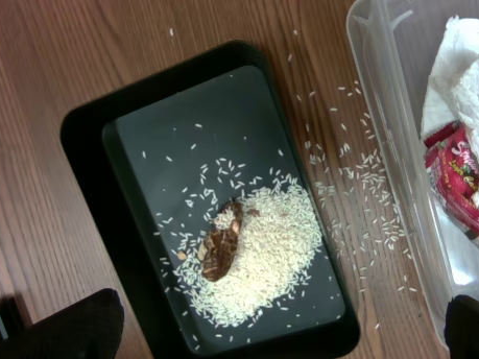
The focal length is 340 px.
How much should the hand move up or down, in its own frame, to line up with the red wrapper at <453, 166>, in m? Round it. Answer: 0.03 meters down
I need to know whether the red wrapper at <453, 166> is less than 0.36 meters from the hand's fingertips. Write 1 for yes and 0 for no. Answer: 1
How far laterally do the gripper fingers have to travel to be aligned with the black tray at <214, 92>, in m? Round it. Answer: 0.06 meters left
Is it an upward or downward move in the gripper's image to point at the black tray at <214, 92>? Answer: Up
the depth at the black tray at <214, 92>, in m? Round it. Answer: 0.30 meters
